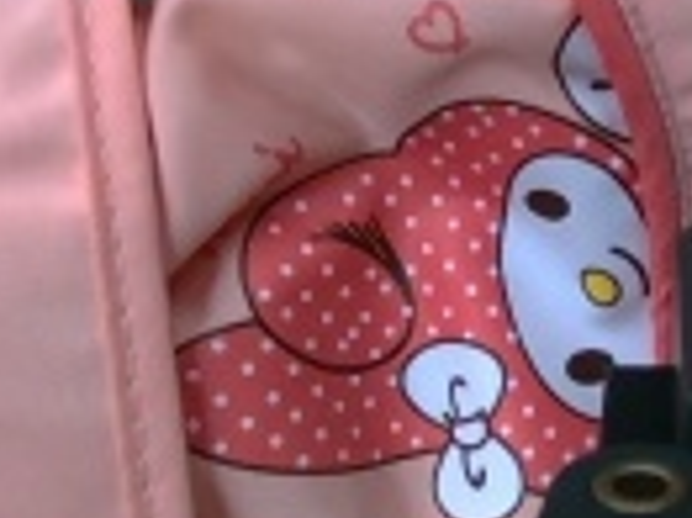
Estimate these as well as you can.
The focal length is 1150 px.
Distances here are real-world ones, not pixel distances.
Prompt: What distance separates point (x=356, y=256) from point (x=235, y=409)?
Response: Roughly 0.017 metres.

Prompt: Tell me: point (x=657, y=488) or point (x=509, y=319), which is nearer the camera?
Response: Point (x=657, y=488).

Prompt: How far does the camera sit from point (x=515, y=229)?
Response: Roughly 0.106 metres.

